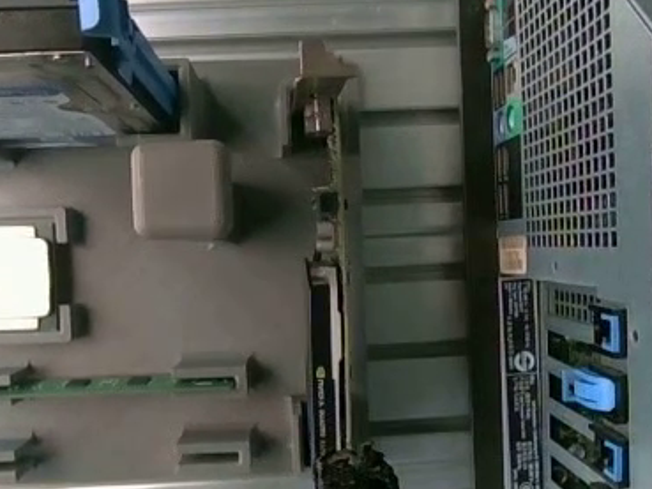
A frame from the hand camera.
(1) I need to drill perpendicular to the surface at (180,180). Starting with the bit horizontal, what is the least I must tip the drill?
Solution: 89 degrees
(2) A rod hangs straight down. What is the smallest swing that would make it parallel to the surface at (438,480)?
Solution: 90 degrees
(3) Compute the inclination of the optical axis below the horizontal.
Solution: 88 degrees
